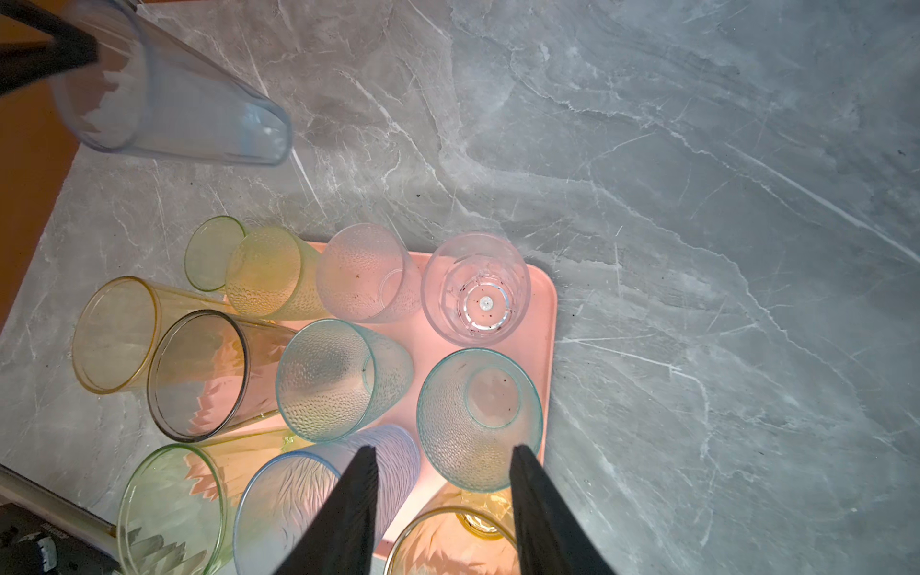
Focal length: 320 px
Operator: What is the projected distance from the fingertips to the tray at [525, 346] along the approach direction?
Robot: 7.5 inches
Operator: Compute the depth of the tall amber tumbler at [132, 310] in camera coordinates.
Robot: 10.1 inches
Operator: In which lateral direction, left or right, does the tall amber tumbler at [132, 310] sit relative to the gripper?
Robot: Left
